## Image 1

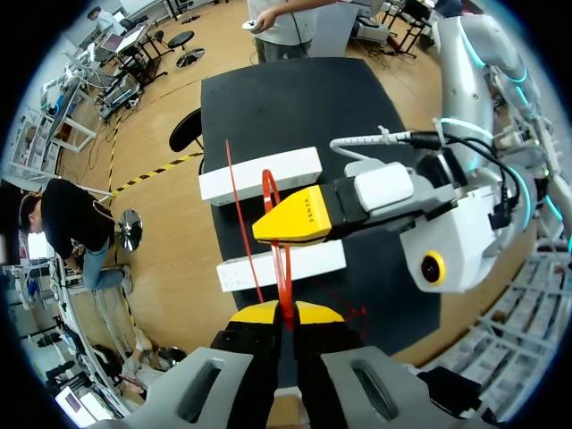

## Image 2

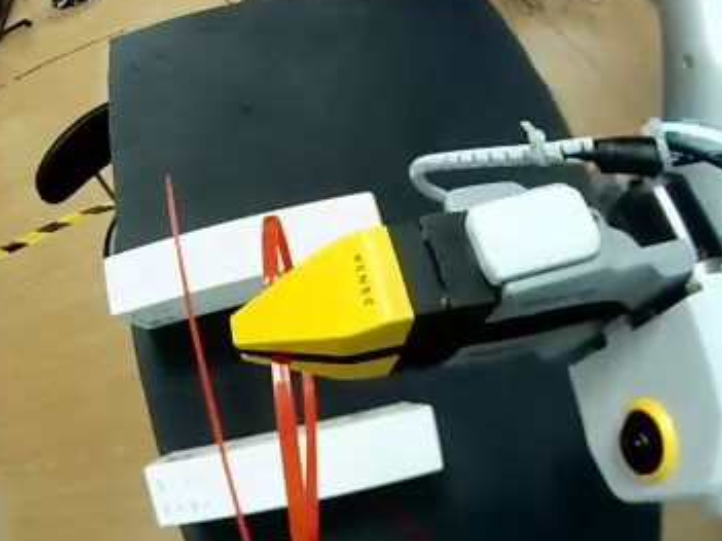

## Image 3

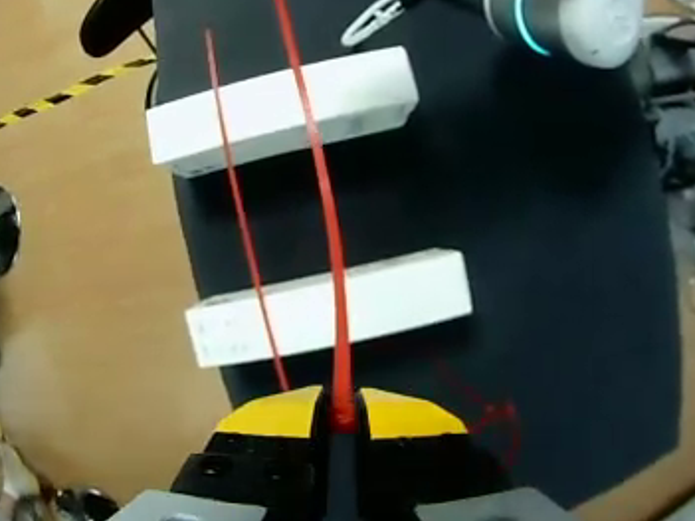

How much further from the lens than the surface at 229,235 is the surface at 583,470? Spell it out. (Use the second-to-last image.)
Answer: Four inches
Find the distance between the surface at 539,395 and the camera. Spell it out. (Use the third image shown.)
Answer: Twenty-one inches
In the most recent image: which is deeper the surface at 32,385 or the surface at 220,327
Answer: The surface at 32,385
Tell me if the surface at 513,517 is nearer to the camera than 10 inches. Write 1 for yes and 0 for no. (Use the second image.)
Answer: 0
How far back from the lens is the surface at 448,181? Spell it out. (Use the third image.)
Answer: Twenty inches
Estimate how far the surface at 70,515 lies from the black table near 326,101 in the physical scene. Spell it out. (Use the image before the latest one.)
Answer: Fifty-five inches
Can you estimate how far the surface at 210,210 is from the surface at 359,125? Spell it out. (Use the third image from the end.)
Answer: Forty-four inches
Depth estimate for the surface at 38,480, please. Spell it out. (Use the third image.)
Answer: Fifty-one inches
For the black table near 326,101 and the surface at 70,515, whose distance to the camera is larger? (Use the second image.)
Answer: The surface at 70,515
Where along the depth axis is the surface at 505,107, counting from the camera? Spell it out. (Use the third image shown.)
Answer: Twenty inches
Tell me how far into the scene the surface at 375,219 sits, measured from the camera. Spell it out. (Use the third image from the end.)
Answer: Four inches
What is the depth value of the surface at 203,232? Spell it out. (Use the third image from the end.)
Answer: Fifty inches
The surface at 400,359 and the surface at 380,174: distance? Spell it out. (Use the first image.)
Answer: Seventy-eight inches
